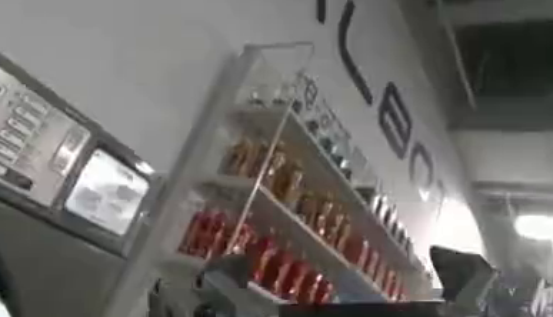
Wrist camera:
Please report the distance between the lens and the spot at pixel (333,243). Answer in cm. -> 234 centimeters
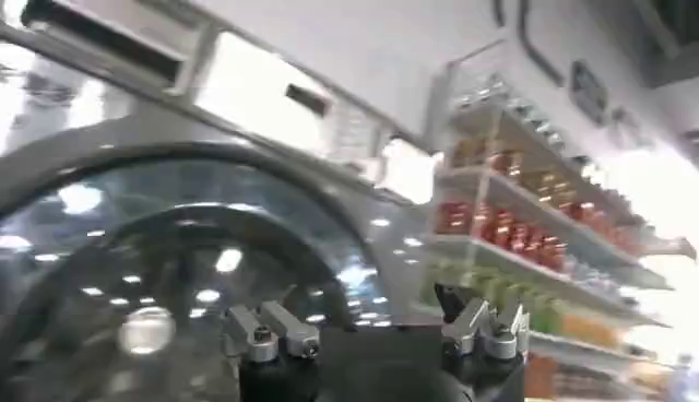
Please report the distance between the lens and the spot at pixel (94,128). Answer in cm. -> 38 centimeters
